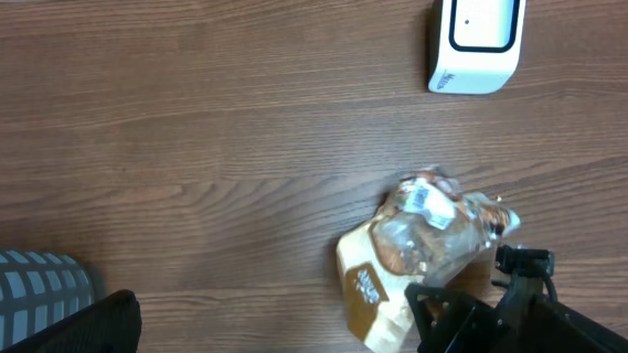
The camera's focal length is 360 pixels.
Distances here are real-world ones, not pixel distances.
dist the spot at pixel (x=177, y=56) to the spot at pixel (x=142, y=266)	26.1 cm.
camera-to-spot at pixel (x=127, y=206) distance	42.9 cm.
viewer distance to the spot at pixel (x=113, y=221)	42.7 cm.
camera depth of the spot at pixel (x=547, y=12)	46.0 cm.
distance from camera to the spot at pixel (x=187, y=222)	42.4 cm.
